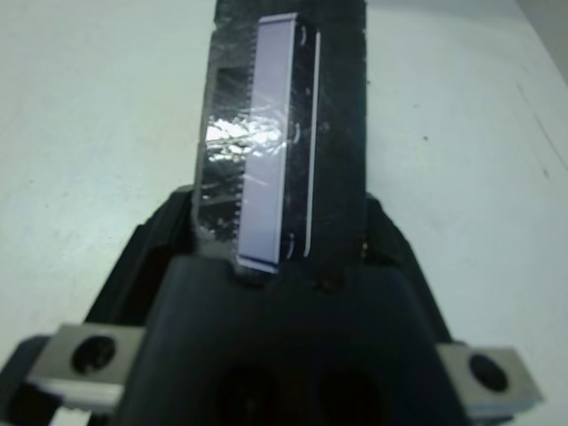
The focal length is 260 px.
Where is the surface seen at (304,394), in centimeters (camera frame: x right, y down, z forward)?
(0.5, 2.7, 3.9)

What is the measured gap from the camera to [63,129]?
111 millimetres

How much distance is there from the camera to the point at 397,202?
11.8cm

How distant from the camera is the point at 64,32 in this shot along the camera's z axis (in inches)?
5.14

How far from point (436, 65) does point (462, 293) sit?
138 millimetres

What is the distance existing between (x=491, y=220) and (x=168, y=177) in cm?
14.6

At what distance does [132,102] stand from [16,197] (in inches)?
2.38

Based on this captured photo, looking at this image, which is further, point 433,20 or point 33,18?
point 433,20

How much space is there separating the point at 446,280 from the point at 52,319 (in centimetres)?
14.4

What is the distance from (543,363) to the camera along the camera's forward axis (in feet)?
0.32

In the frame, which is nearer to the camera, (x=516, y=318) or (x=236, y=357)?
(x=236, y=357)

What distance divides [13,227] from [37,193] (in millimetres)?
15

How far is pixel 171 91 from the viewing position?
126 millimetres

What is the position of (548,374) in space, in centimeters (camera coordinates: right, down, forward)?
(10.8, 6.2, 9.5)

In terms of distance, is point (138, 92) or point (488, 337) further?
point (138, 92)

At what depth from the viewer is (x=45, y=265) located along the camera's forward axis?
0.296ft

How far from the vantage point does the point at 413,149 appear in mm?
131

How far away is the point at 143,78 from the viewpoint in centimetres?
12.7

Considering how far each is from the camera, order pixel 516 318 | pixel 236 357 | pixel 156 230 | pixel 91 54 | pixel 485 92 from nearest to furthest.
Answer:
pixel 236 357 → pixel 156 230 → pixel 516 318 → pixel 91 54 → pixel 485 92

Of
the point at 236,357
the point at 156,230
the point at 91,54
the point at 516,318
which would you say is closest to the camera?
the point at 236,357

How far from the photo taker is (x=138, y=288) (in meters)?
0.07

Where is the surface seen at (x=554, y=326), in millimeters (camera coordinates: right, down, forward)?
(119, 47, 104)

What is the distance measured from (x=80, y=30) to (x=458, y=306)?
218 mm
